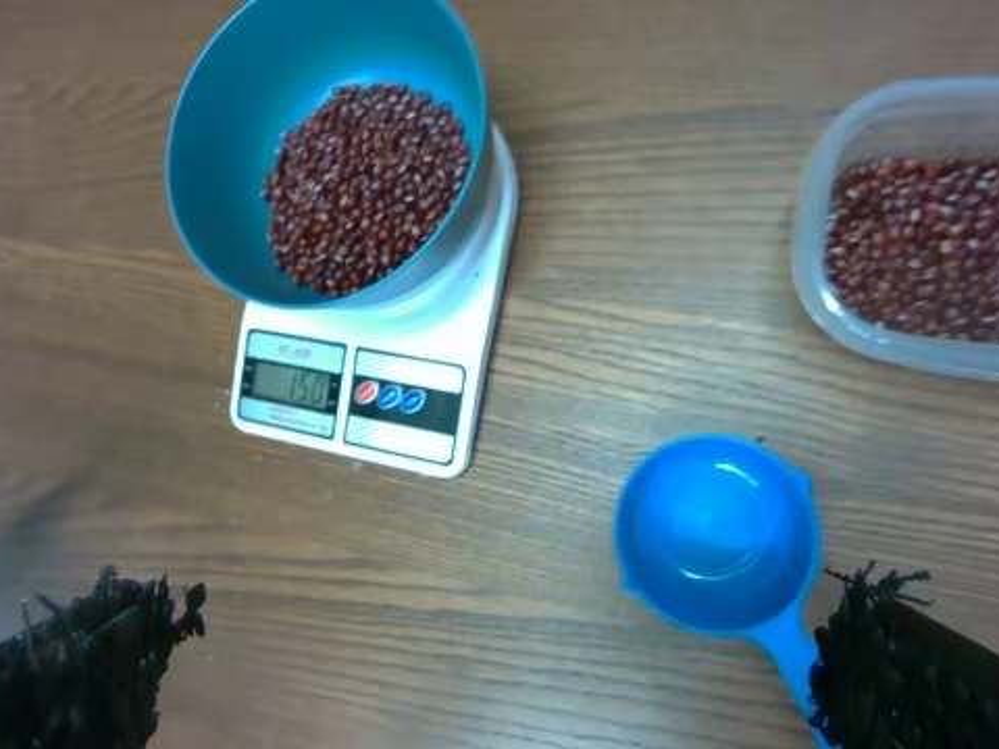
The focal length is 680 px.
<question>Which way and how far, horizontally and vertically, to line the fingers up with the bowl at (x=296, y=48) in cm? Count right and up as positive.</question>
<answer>(-11.4, 7.9)</answer>
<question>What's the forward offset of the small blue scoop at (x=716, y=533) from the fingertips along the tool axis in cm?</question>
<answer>18.8</answer>
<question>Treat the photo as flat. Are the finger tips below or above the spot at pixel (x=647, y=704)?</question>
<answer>above</answer>
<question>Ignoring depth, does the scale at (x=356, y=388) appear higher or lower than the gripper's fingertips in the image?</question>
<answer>higher</answer>
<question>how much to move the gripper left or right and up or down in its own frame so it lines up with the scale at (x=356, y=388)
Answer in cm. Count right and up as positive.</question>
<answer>(-8.7, -9.8)</answer>
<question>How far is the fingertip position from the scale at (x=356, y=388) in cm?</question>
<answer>30.4</answer>
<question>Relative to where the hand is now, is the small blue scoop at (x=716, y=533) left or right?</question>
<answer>right</answer>
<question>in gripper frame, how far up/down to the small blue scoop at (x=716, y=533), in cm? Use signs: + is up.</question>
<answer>-13.1</answer>
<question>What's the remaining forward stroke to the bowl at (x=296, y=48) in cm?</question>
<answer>32.3</answer>
